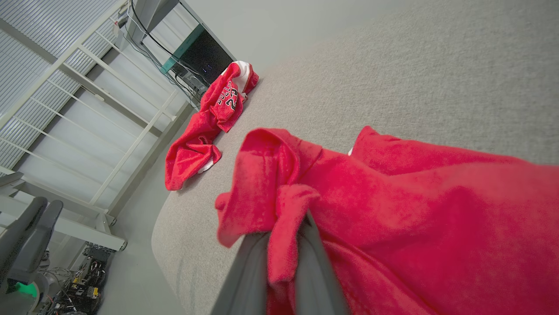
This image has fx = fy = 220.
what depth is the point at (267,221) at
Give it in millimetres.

83

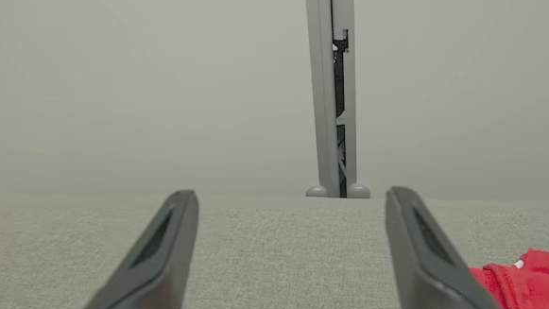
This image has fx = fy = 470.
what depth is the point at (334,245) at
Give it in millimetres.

414

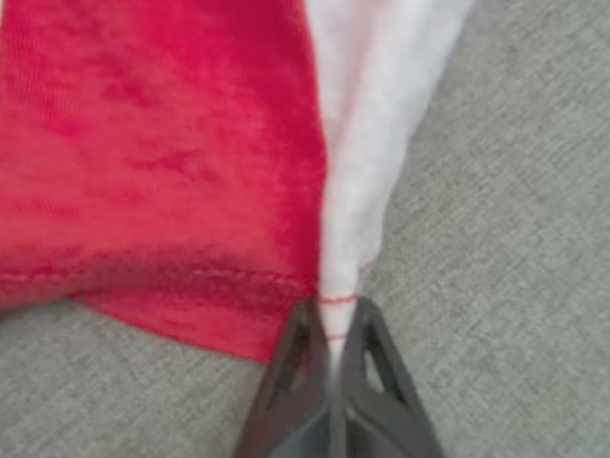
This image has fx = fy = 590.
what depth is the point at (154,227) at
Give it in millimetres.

94

